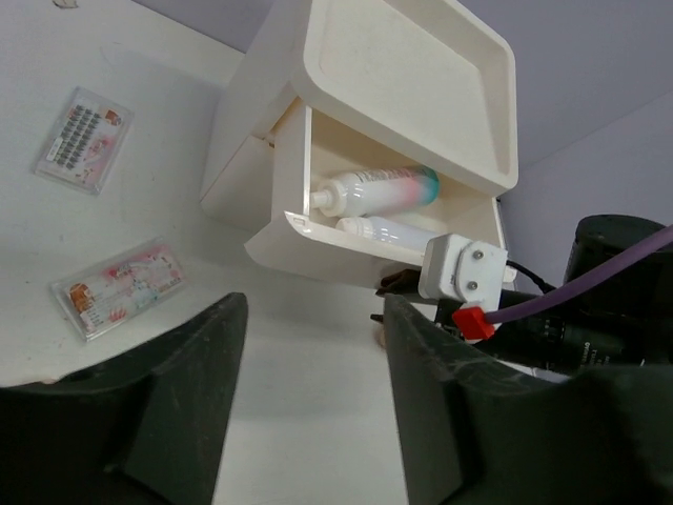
How far past the fingertips, in the pointing direction, is the bottle at x=389, y=189 in cm? Leave out the unit. -> 21.7
How far past the fingertips, in the pointing direction, is the drawer at x=279, y=242 in cm? Leave out the unit. -> 12.3
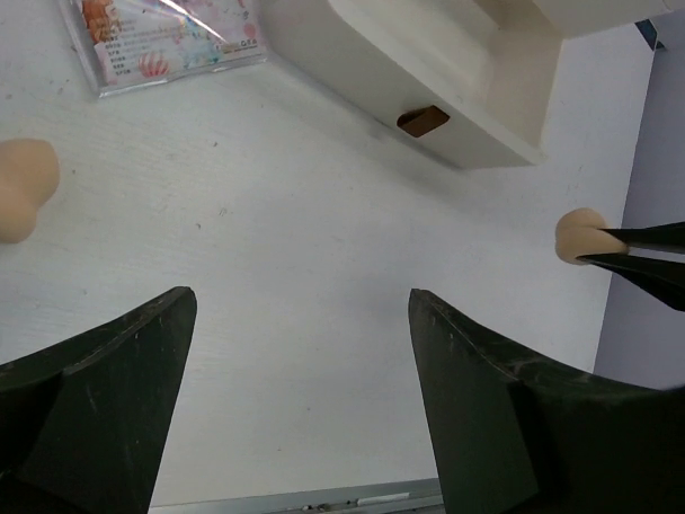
How far past the fingertips, in the pointing direction, is the tan egg-shaped sponge at x=15, y=178 in cm? Leave out the unit. -> 7.5
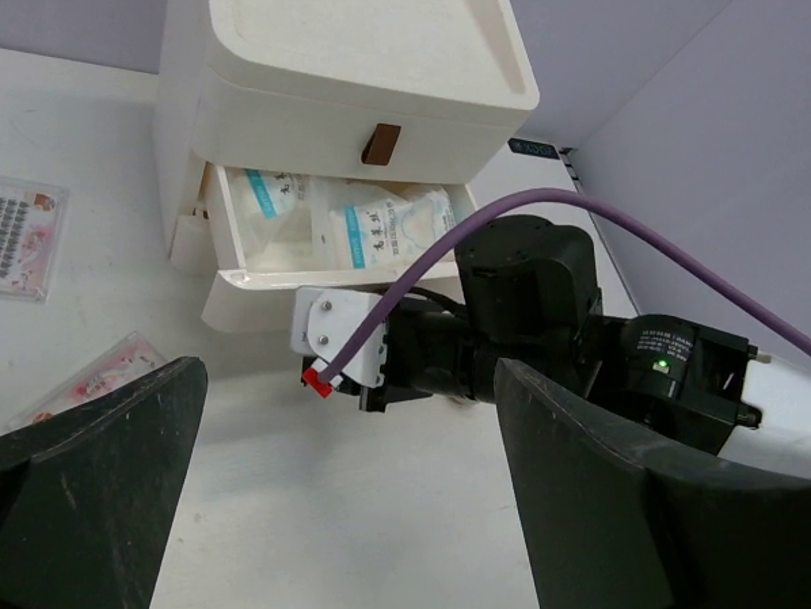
How far past the fingertips, in the pointing direction, is the drawer at x=255, y=288 in cm? Leave out the unit. -> 15.5
